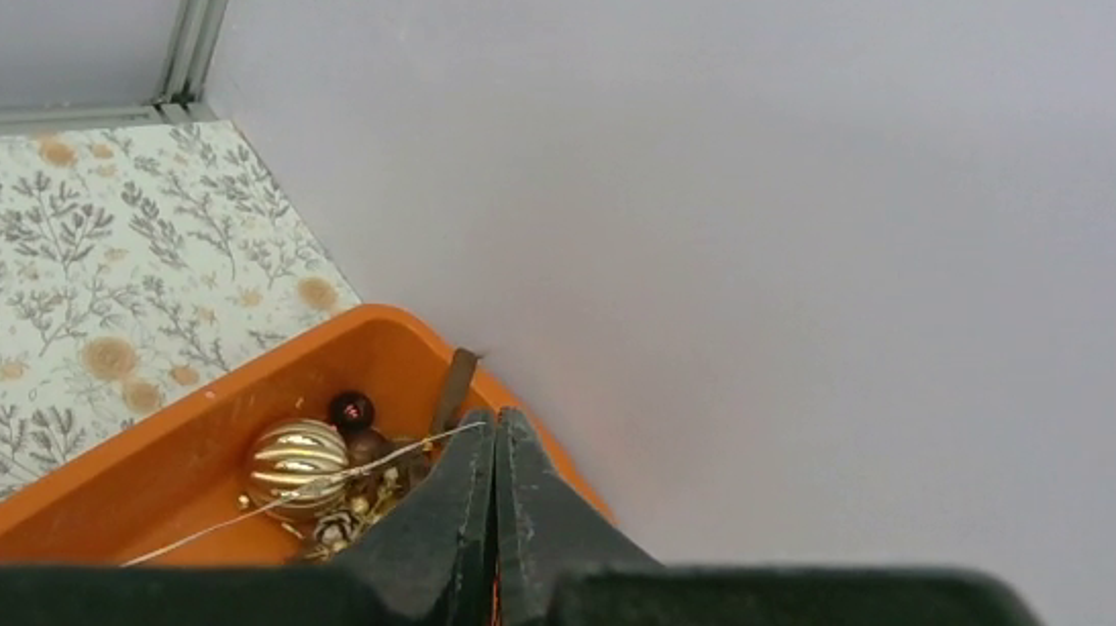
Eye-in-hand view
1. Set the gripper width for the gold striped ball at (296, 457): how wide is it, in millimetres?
58 millimetres
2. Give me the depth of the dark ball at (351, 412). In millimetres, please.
643 millimetres
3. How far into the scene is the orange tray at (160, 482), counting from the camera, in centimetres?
50.9 centimetres
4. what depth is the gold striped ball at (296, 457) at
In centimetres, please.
54.9 centimetres
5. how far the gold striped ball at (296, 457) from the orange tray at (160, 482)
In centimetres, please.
8.8 centimetres
